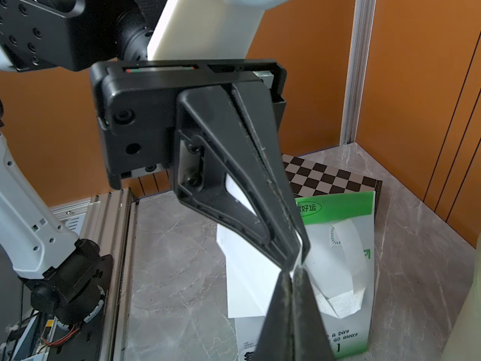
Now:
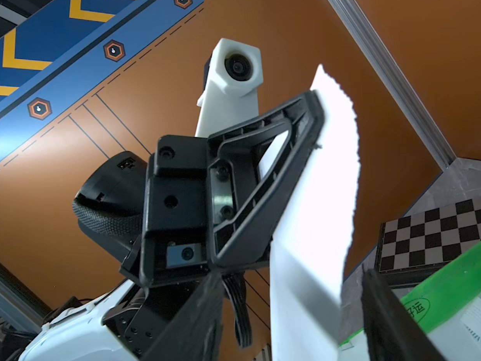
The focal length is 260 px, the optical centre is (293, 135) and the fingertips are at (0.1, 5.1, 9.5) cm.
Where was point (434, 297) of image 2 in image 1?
[325, 206]
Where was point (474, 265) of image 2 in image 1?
[358, 201]
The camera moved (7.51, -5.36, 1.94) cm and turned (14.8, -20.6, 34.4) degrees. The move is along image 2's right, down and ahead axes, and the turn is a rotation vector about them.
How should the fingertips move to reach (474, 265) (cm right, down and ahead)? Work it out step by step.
Same point in image 1: (358, 201)
Lens distortion: small, but non-square pixels can throw off triangulation
Depth by eye ≈ 23.7 cm
Right of the camera ≈ 16.5 cm
Down from the camera ≈ 11.1 cm
From the fingertips = (right, down, depth) - fingertips = (16.5, 11.1, 23.7) - (0.1, 5.1, 9.5) = (16.4, 6.0, 14.2) cm
Would the fingertips close on that exact spot? no
